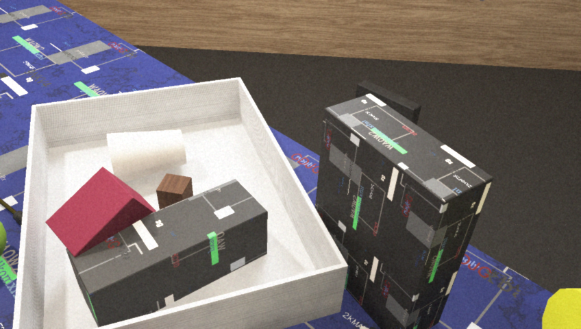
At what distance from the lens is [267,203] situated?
2.153 ft

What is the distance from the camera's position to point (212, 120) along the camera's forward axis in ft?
2.63

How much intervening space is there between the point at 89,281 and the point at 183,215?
0.379 ft

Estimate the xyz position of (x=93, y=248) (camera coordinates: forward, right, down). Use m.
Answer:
(0.491, -0.196, 0.084)

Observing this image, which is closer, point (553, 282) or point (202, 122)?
point (202, 122)

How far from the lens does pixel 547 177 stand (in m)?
2.26

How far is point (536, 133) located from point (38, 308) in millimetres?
2571

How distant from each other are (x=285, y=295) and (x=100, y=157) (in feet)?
1.27

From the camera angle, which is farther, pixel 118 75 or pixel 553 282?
pixel 553 282

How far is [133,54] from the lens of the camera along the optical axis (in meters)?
0.99

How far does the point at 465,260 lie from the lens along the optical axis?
0.59m

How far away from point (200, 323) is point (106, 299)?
9.2 centimetres

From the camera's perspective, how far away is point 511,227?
199.0cm

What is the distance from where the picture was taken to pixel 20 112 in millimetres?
809

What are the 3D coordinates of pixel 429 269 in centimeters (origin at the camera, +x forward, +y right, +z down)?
(42.9, 12.1, 9.1)

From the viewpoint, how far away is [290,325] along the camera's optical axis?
20.22 inches

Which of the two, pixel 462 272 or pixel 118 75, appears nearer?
pixel 462 272

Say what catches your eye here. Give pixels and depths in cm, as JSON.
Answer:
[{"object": "block", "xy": [173, 190], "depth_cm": 61.8}, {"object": "box", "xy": [171, 253], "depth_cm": 48.9}]
